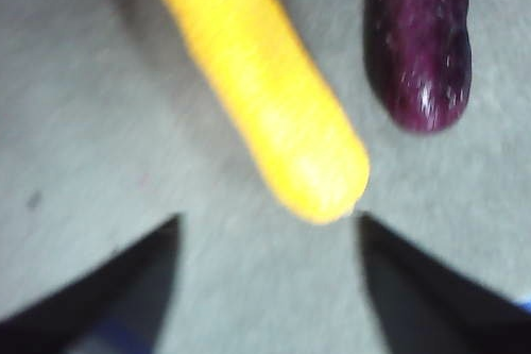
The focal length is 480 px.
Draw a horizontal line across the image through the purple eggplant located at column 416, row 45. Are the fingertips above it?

No

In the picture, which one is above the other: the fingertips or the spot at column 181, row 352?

The fingertips

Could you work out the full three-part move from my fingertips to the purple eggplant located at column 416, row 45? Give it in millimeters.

Right by 63 mm; up by 34 mm; forward by 93 mm

